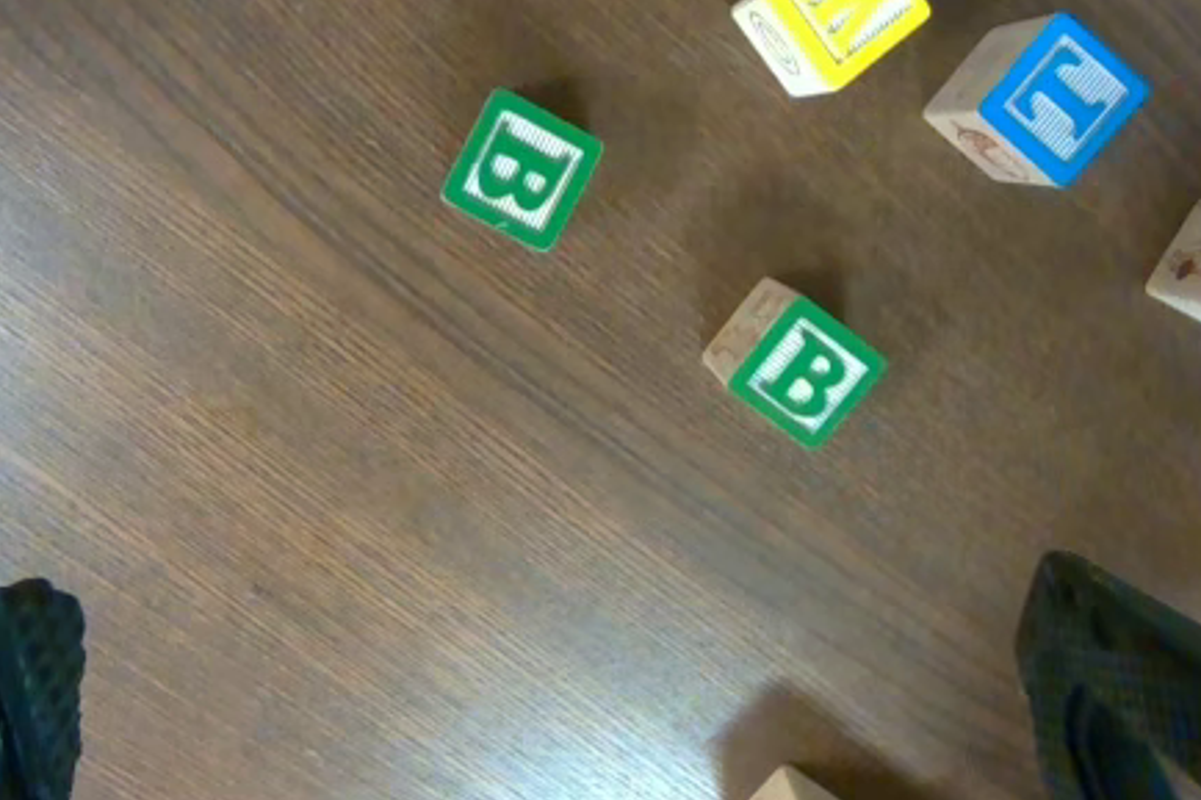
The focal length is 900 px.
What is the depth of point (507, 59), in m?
0.239
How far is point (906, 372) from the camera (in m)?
0.256
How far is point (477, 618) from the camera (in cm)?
26.9
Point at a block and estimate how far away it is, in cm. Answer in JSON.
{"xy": [1036, 101], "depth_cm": 21.2}
